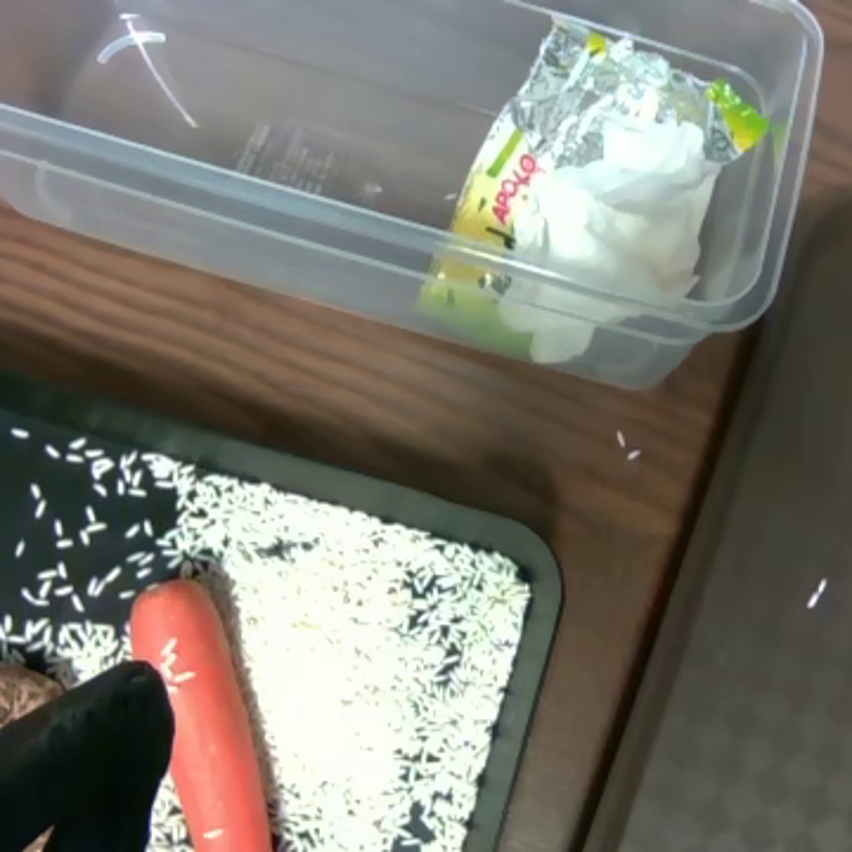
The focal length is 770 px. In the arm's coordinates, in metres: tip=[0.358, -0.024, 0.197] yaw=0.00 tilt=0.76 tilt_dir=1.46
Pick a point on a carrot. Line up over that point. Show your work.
Carrot: pixel (181, 642)
Going straight down, the gripper lands at: (475, 676)
Offset right in the picture ≈ -0.100 m
Offset up in the picture ≈ 0.010 m
Picture right, in the arm's axes = (cos(yaw), sin(yaw)) = (cos(0.00), sin(0.00)) = (1.000, 0.000)
Picture up, in the arm's axes = (-sin(yaw), cos(yaw)) = (0.000, 1.000)
Move = offset right × picture right + offset up × picture up = -0.100 × (1.000, 0.000) + 0.010 × (0.000, 1.000) = (-0.100, 0.010) m
New position = tip + move = (0.358, -0.024) + (-0.100, 0.010) = (0.258, -0.014) m
Distance to move = √((-0.100)² + 0.010²) = 0.100 m
Already lined up (within 0.02 m)? 0.100 ≥ 0.02, so no
